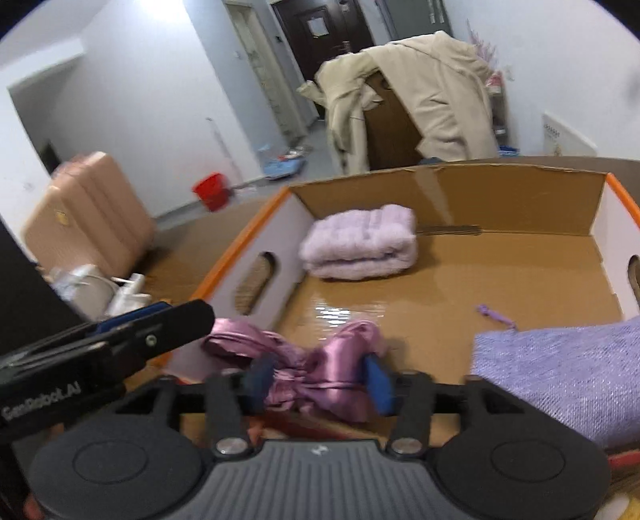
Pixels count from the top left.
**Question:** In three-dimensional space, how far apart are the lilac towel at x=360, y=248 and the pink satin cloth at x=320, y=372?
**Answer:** 13.2 centimeters

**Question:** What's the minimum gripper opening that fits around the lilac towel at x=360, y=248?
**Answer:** 6.7 centimeters

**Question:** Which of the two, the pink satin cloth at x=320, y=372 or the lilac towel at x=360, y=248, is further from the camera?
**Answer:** the lilac towel

